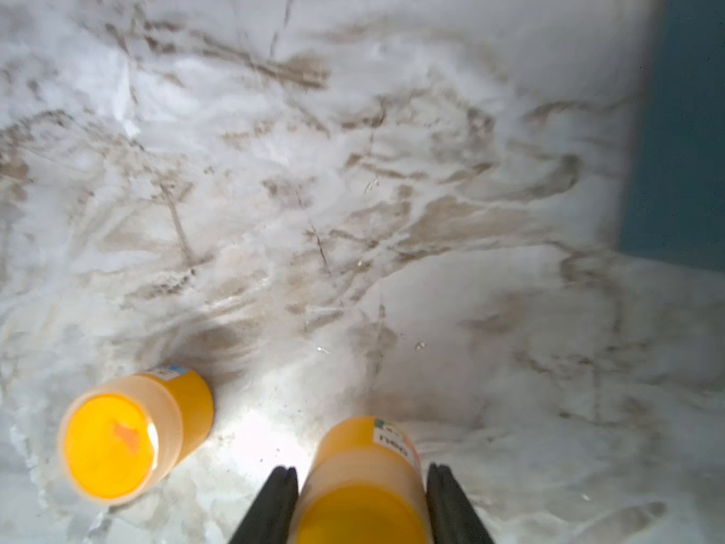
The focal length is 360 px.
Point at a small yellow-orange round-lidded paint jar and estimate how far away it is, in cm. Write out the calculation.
Position in the image: (135, 425)
Endpoints: (111, 381), (162, 478)
Span in pixels = sqrt((162 - 111)^2 + (478 - 381)^2) = 110 px
True span ≈ 3.2 cm
Distance from the camera = focal length * true span / span in pixels = 360 * 3.2 / 110 = 10.5 cm
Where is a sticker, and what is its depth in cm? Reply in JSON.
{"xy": [171, 371], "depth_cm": 13.0}
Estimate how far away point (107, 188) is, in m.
0.146
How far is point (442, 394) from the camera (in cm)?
13.4
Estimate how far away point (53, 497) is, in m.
0.144
